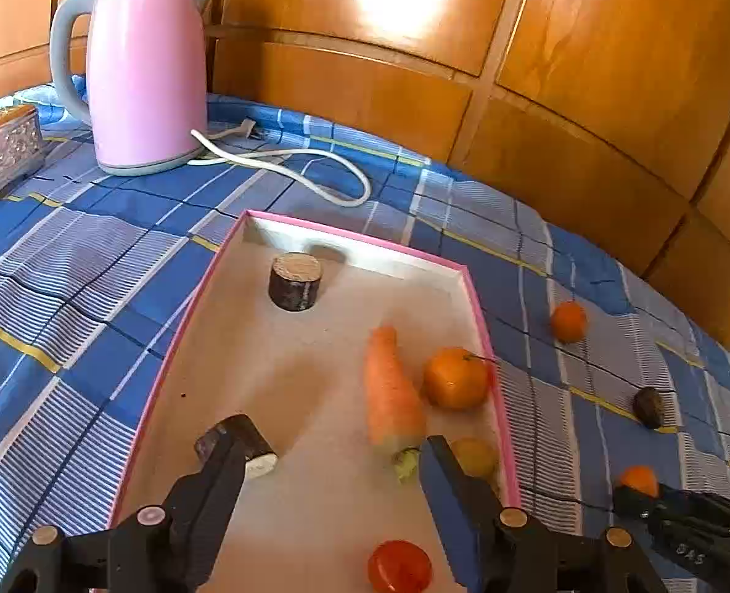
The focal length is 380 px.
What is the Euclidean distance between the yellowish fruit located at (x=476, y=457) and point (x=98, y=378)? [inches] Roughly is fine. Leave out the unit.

9

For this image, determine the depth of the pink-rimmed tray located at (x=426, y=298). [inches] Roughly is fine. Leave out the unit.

12

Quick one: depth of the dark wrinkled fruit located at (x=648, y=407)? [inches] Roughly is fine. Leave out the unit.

11

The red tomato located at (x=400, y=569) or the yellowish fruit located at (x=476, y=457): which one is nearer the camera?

red tomato

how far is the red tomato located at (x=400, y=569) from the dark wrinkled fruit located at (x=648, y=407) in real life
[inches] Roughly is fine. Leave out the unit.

12

